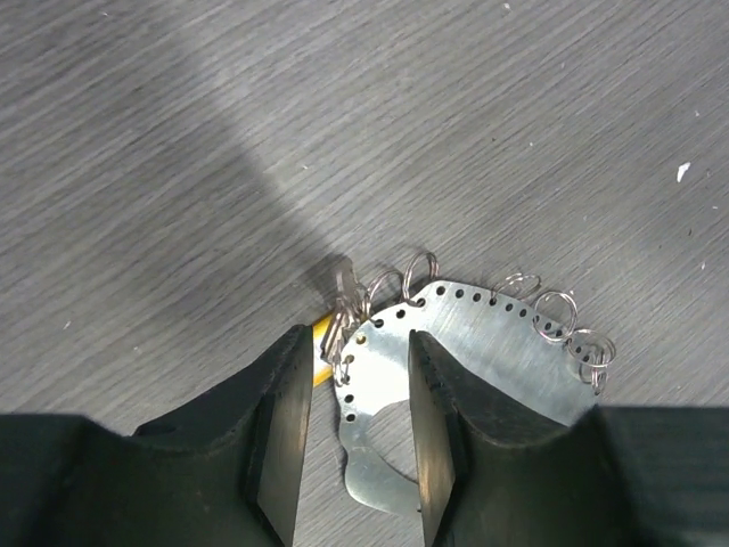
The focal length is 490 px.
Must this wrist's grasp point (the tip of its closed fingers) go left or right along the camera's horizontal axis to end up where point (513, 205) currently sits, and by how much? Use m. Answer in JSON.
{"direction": "right", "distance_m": 0.065}

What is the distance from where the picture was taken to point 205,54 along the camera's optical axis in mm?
149

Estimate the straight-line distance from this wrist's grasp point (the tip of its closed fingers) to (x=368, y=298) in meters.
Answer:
0.047

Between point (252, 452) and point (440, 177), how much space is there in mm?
143

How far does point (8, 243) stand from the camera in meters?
0.144

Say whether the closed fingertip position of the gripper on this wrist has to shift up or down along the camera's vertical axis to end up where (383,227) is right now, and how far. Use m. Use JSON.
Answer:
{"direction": "up", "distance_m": 0.036}

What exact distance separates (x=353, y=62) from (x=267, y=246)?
0.069m

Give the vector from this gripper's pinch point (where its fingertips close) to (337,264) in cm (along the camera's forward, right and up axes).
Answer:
(3.7, -0.8, 2.2)

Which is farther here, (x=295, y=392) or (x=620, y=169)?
(x=620, y=169)

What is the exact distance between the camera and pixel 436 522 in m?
0.086

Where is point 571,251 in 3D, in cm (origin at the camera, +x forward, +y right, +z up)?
(23.0, 9.7, 1.0)

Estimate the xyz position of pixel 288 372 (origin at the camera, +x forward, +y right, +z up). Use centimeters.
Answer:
(10.5, -1.6, -2.1)

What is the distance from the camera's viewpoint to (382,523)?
0.236m

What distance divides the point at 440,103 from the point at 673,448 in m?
0.167

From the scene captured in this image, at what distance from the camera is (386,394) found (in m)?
0.212

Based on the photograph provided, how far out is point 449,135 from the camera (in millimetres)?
188

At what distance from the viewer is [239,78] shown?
15.4 cm

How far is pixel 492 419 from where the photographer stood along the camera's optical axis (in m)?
0.077

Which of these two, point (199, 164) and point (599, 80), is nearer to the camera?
point (199, 164)

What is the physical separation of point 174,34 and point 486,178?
12.3 centimetres

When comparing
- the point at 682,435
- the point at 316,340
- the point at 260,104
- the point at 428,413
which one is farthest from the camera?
the point at 316,340

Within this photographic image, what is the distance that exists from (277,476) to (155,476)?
0.154ft

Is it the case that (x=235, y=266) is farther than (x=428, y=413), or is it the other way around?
(x=235, y=266)

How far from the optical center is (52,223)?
147 millimetres

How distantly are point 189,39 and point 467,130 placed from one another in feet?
0.337

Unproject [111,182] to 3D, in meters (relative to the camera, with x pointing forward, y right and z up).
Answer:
(0.149, -0.077, 0.027)

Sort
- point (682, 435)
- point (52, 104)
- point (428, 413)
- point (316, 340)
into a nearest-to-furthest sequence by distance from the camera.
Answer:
point (682, 435), point (428, 413), point (52, 104), point (316, 340)
